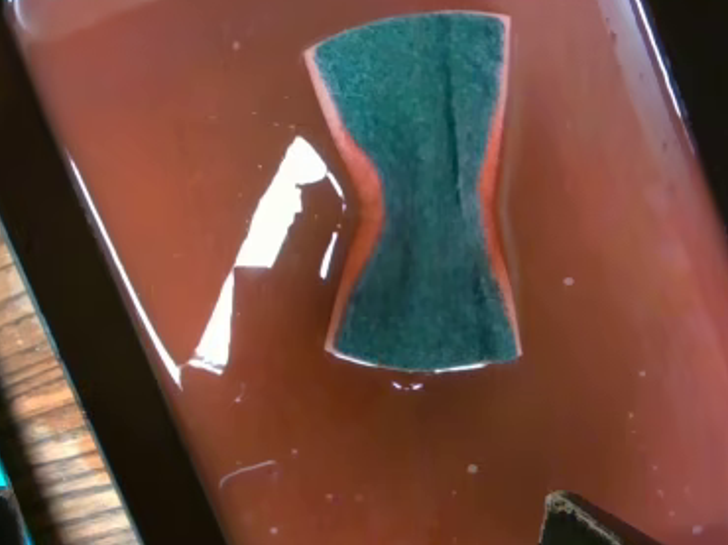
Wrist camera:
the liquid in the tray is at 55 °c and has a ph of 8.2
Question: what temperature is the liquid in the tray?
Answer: 55 °c

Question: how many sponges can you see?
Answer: just one

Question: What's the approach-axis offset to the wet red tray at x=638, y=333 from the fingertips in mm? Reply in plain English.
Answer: Close to 94 millimetres.

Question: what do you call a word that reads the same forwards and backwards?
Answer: it's called a palindrome.

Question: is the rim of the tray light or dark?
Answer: the rim is dark.

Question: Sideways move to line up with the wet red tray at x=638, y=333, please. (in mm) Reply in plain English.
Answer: Maybe 106 millimetres right.

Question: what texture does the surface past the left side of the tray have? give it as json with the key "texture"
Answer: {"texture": "wood grain"}

